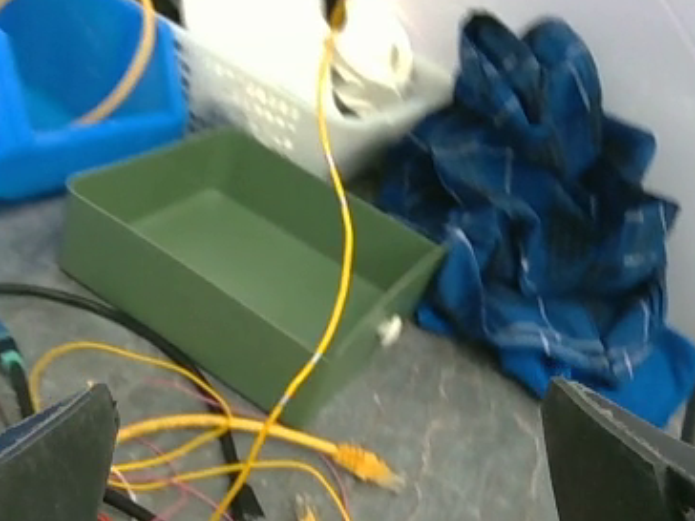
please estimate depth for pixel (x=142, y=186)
About 519 mm
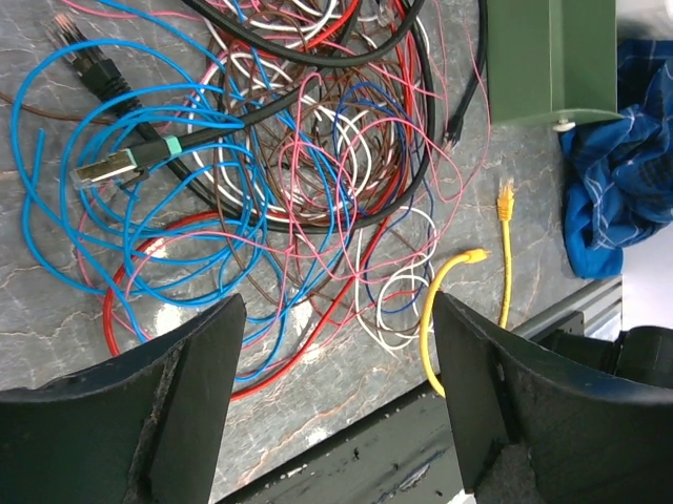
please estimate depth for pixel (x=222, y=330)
About 122 mm
